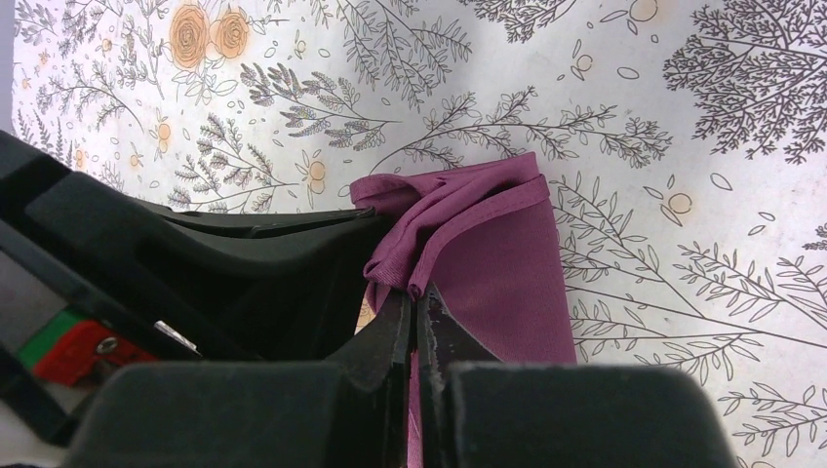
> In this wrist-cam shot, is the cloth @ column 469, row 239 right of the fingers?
Yes.
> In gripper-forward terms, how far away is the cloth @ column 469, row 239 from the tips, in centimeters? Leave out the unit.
1.8
